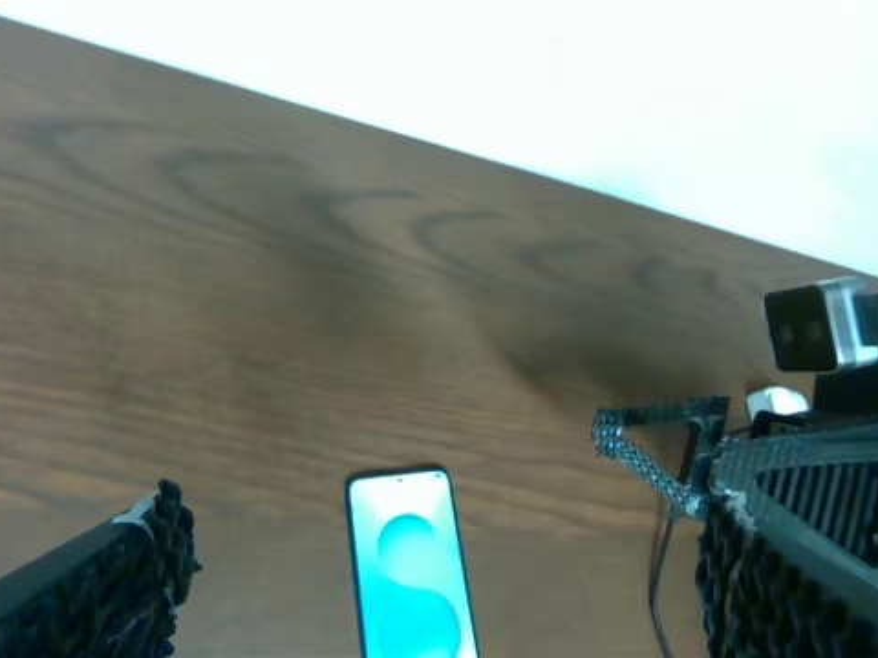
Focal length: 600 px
wrist image vertical delta from the gripper axis to the phone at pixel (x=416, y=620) (centimetres; positive means down) = +26
the phone L/R of the gripper = left
the phone along-axis offset from the fingertips (centimetres) = 19
